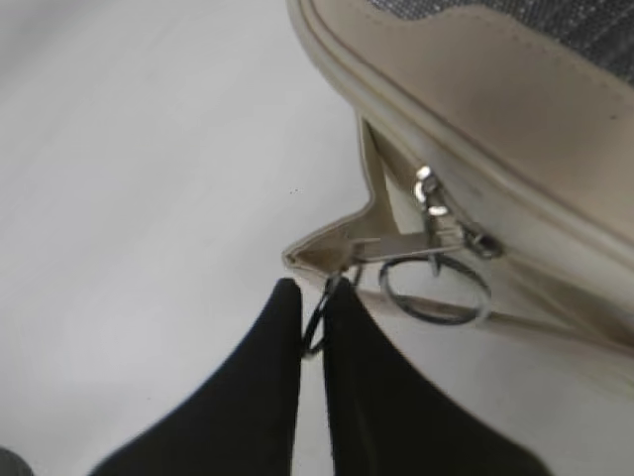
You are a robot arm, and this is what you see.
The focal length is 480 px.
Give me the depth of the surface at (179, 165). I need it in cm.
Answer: around 27.0 cm
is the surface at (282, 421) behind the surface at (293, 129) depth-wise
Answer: no
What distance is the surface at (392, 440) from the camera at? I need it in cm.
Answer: around 6.1 cm
